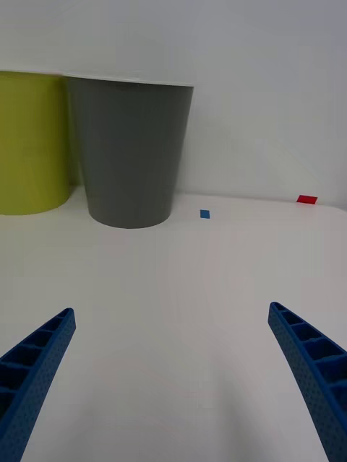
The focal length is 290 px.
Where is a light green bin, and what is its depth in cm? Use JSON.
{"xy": [32, 144], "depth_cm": 45.5}
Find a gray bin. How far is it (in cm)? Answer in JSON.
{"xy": [134, 155], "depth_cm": 42.5}
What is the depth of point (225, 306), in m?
0.343
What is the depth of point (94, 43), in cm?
51.8
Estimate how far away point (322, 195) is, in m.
0.667
